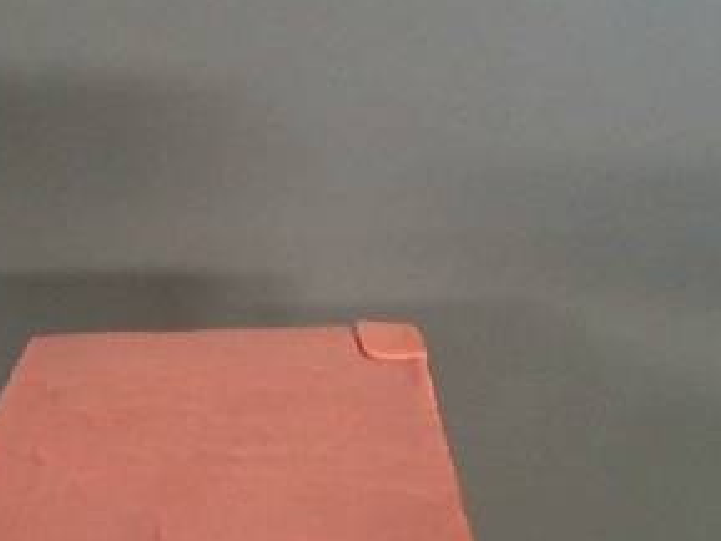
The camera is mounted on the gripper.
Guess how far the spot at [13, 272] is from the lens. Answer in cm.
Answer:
Somewhere near 22.2 centimeters.
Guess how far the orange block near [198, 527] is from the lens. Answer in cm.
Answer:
Somewhere near 10.9 centimeters.
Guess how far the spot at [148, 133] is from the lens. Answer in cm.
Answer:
Somewhere near 21.2 centimeters.
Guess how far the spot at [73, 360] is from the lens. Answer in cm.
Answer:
Somewhere near 14.7 centimeters.
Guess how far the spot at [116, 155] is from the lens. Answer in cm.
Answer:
Somewhere near 21.3 centimeters.
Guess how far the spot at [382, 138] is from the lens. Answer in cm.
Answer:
Somewhere near 21.5 centimeters.
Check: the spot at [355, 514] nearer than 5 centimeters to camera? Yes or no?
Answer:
No.
